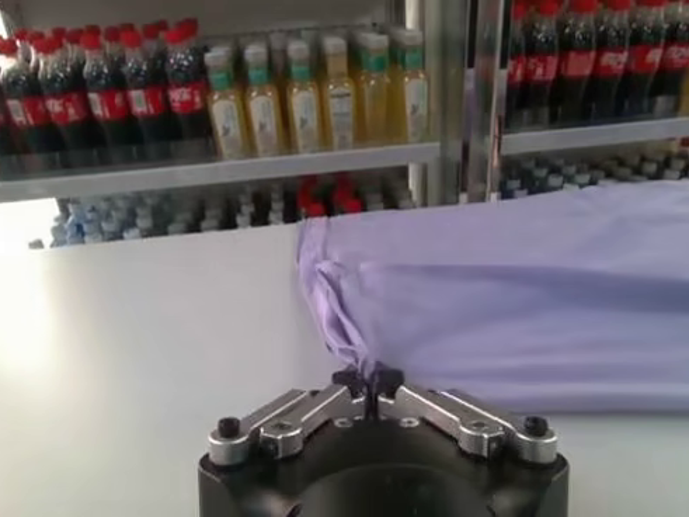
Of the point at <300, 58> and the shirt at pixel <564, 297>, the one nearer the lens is the shirt at pixel <564, 297>.
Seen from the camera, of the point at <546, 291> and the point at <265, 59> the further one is the point at <265, 59>.
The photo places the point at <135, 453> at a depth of 20.4 cm.
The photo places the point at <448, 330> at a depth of 27.2 cm.
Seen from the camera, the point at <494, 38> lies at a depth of 75.4 cm.
